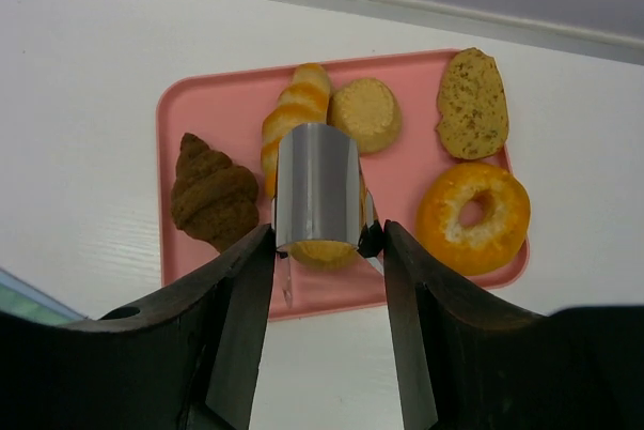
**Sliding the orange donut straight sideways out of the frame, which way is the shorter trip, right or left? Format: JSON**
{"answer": "right"}

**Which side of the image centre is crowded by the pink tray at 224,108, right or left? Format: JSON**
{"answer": "left"}

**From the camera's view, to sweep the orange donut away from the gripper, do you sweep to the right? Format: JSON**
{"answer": "yes"}

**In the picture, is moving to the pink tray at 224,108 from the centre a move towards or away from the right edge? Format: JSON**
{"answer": "away from"}

